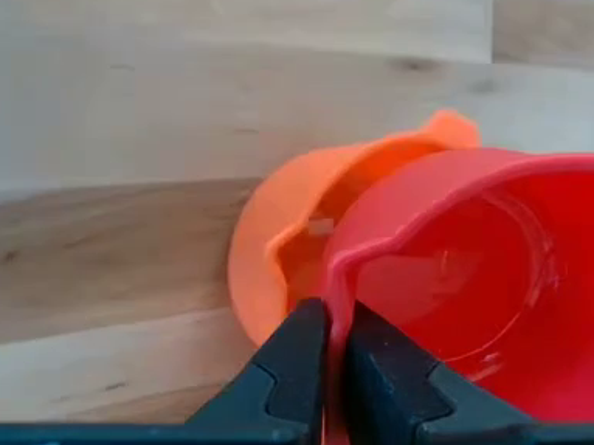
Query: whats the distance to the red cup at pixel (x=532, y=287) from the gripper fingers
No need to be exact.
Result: approx. 0.06 m
